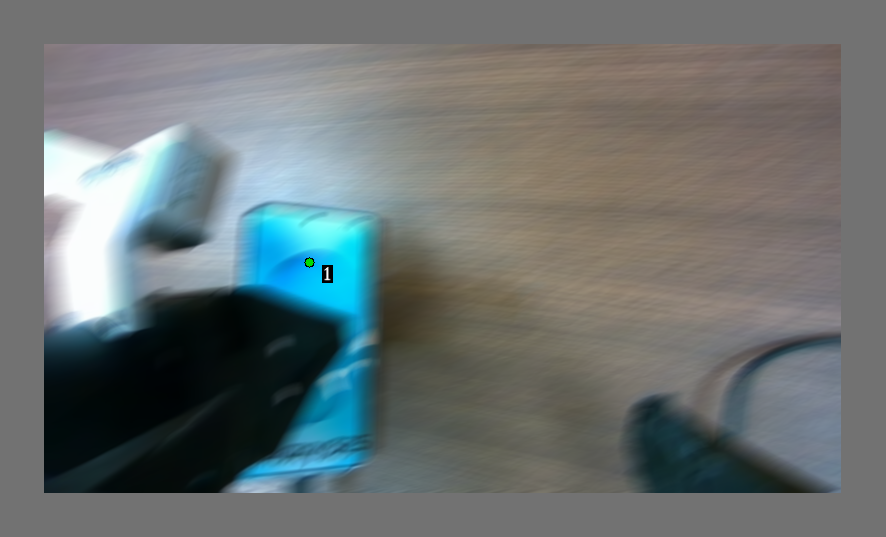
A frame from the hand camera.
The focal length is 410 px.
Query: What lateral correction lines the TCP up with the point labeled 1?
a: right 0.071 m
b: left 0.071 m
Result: b
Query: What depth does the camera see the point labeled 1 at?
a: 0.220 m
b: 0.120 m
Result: a
